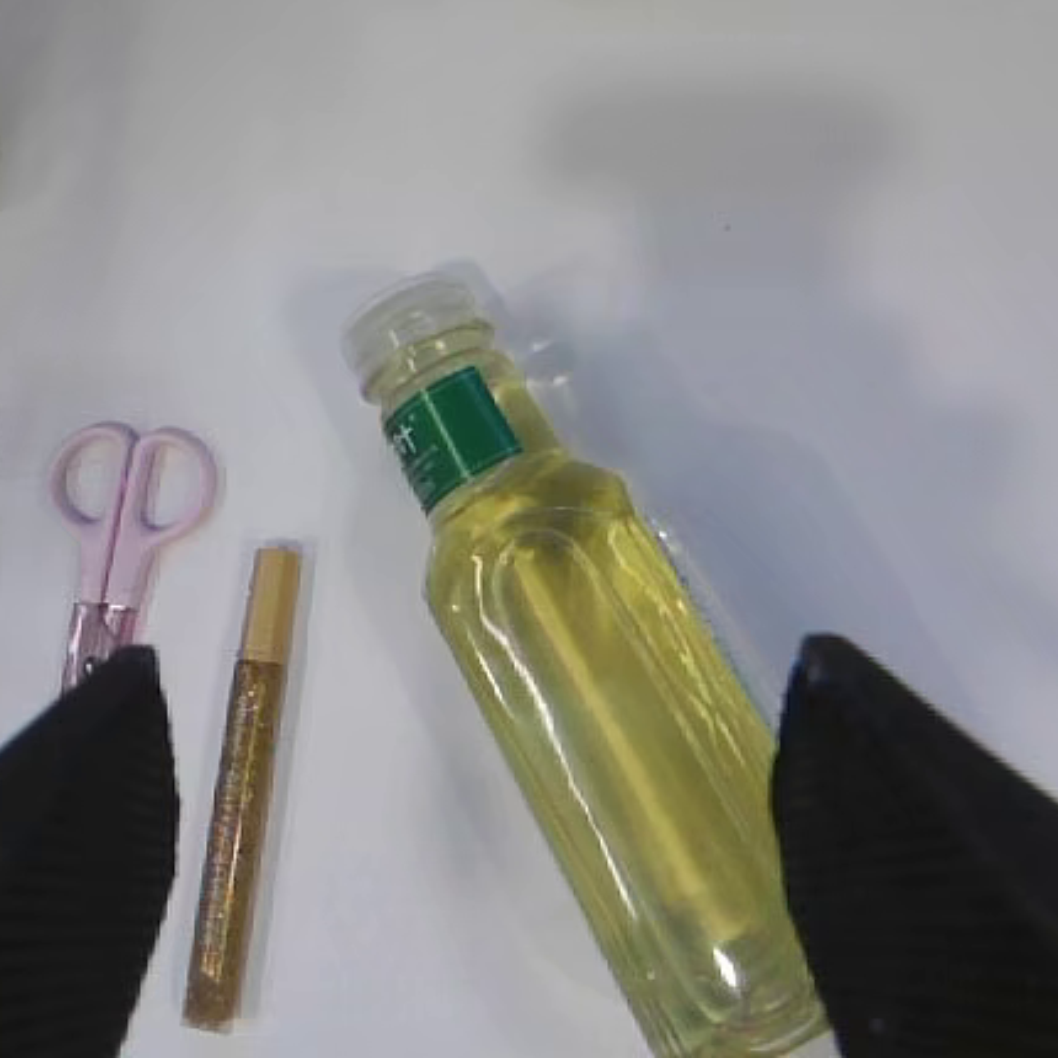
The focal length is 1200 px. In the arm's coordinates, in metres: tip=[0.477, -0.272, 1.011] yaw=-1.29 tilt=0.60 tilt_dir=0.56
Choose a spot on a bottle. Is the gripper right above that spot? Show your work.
Bottle: at (626, 724)
Where the gripper would land: (587, 626)
Gap right in the image ≈ 0.009 m
Gap up in the image ≈ -0.022 m
Image right, in the arm's axes = (cos(yaw), sin(yaw)) = (cos(-1.29), sin(-1.29)) = (0.277, -0.961)
Image up, in the arm's axes = (-sin(yaw), cos(yaw)) = (0.961, 0.277)
Move = gap right * image right + gap up * image up = 0.009 * (0.277, -0.961) + (-0.022) * (0.961, 0.277) = (-0.019, -0.015) m
Goal = tip + move = (0.477, -0.272) + (-0.019, -0.015) = (0.458, -0.287) m
Distance to move = sqrt((-0.019)^2 + (-0.015)^2) = 0.024 m
Lined up (within 0.02 m)? 0.024 >= 0.02, so no
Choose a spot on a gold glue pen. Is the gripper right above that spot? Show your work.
Gold glue pen: at (242, 798)
Where the gripper would land: (587, 626)
Gap right in the image ≈ -0.099 m
Gap up in the image ≈ -0.047 m
Image right, in the arm's axes = (cos(yaw), sin(yaw)) = (cos(-1.29), sin(-1.29)) = (0.277, -0.961)
Image up, in the arm's axes = (-sin(yaw), cos(yaw)) = (0.961, 0.277)
Move = gap right * image right + gap up * image up = -0.099 * (0.277, -0.961) + (-0.047) * (0.961, 0.277) = (-0.073, 0.082) m
Goal = tip + move = (0.477, -0.272) + (-0.073, 0.082) = (0.404, -0.190) m
Distance to move = sqrt((-0.073)^2 + 0.082^2) = 0.110 m
Lined up (within 0.02 m)? 0.110 >= 0.02, so no
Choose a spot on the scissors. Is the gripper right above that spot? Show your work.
Scissors: at (121, 540)
Where the gripper would land: (587, 626)
Gap right in the image ≈ -0.143 m
Gap up in the image ≈ 0.025 m
Image right, in the arm's axes = (cos(yaw), sin(yaw)) = (cos(-1.29), sin(-1.29)) = (0.277, -0.961)
Image up, in the arm's axes = (-sin(yaw), cos(yaw)) = (0.961, 0.277)
Move = gap right * image right + gap up * image up = -0.143 * (0.277, -0.961) + 0.025 * (0.961, 0.277) = (-0.016, 0.144) m
Goal = tip + move = (0.477, -0.272) + (-0.016, 0.144) = (0.461, -0.128) m
Distance to move = sqrt((-0.016)^2 + 0.144^2) = 0.145 m
Lined up (within 0.02 m)? 0.145 >= 0.02, so no
